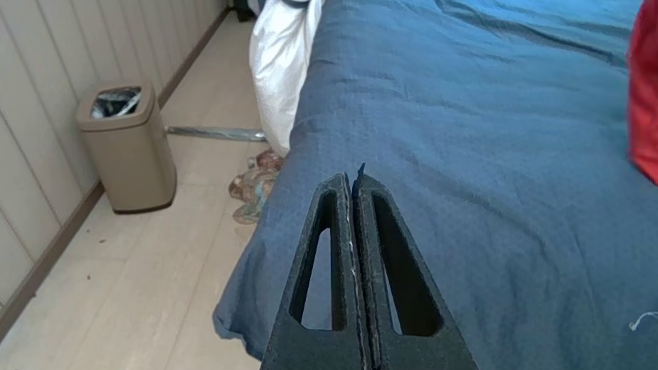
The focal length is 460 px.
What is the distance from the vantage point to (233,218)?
1.048 meters

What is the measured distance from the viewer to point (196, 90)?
4.913 ft

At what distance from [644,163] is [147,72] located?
4.165 feet

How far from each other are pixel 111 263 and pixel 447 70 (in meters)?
0.767

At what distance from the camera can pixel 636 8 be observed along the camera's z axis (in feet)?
2.230

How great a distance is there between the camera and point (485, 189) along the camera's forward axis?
0.370 meters

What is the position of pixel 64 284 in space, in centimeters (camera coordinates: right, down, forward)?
(-52.2, 19.7, 88.5)

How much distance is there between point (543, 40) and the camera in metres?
0.589

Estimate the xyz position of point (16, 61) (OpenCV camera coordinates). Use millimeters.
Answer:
(-578, -228, 842)

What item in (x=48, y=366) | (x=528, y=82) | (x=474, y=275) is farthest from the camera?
(x=48, y=366)

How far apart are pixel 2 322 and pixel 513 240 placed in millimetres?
877

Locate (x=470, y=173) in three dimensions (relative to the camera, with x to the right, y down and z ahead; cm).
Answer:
(11.4, -0.9, 38.1)

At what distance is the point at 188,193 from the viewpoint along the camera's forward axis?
3.680ft

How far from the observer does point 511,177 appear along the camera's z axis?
1.252 feet

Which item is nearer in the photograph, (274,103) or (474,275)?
(474,275)

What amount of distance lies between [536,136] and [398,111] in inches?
4.89

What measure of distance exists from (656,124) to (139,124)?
2.844 ft

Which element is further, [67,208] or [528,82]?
[67,208]

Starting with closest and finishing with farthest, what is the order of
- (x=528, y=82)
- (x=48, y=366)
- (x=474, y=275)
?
(x=474, y=275) < (x=528, y=82) < (x=48, y=366)

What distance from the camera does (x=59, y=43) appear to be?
0.957 meters

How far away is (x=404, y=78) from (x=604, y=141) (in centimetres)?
19.6

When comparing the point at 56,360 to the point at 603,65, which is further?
the point at 56,360

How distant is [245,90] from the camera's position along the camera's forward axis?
1497 millimetres
